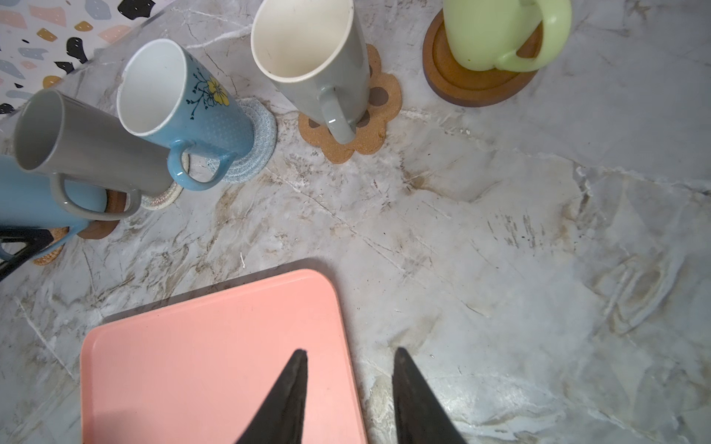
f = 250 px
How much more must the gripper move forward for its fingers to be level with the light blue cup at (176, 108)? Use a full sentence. Projected onto the approach axis, the distance from the fingertips to the light blue cup at (176, 108) comes to 15.9 cm.
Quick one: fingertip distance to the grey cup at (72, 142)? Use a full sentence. Distance from the claw tips to the grey cup at (72, 142) is estimated at 32.1 cm.
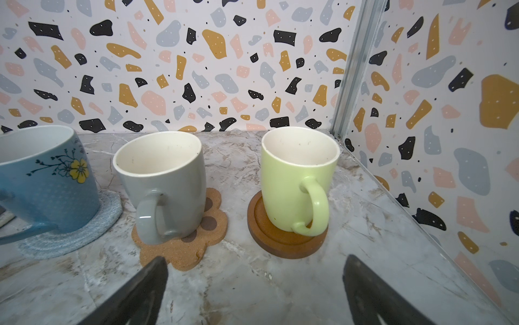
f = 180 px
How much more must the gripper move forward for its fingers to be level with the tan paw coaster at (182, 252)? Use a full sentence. Projected onto the approach axis, the distance from the fingertips to the tan paw coaster at (182, 252) comes to 8.1 cm.
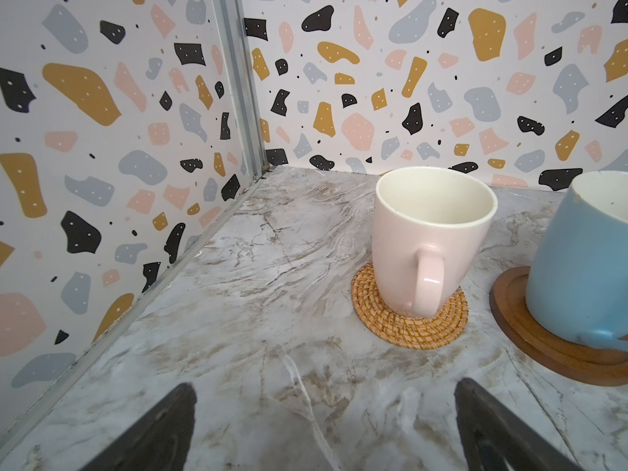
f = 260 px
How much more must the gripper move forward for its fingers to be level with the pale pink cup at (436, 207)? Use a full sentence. Projected onto the approach axis, the distance from the fingertips to the pale pink cup comes to 15.4 cm.
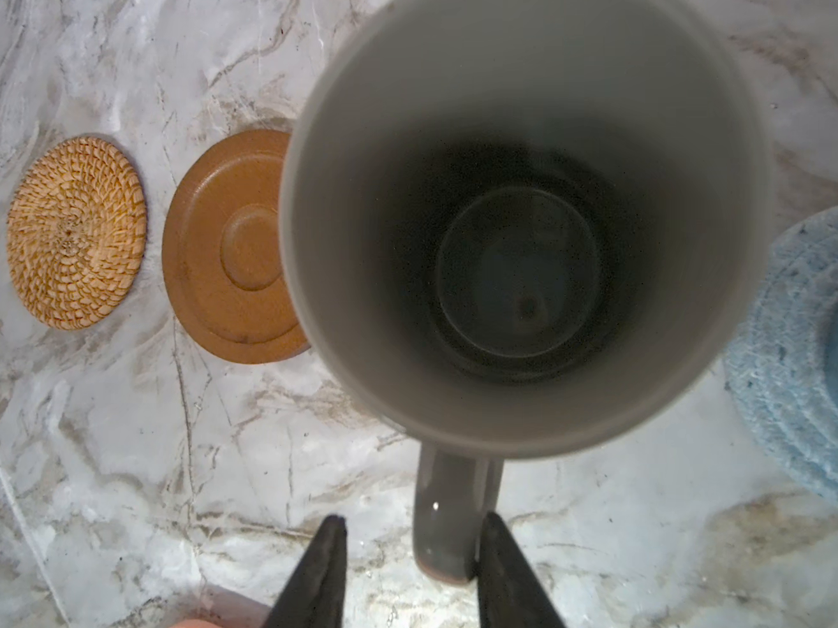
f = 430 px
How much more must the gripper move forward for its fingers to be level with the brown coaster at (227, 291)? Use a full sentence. Projected onto the approach axis, the distance from the fingertips to the brown coaster at (227, 291) comes to 13.5 cm.
